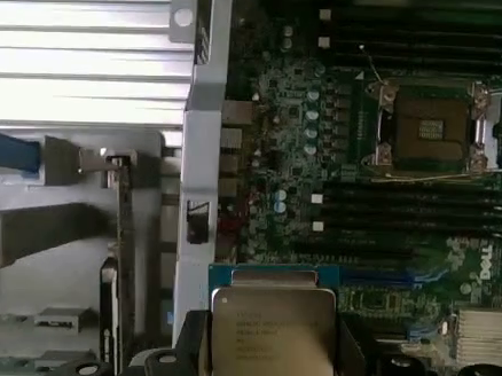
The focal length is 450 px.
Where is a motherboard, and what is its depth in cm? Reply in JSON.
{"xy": [415, 149], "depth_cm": 34.6}
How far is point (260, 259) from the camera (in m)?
0.36
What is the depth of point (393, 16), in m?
0.35
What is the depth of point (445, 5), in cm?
33.9
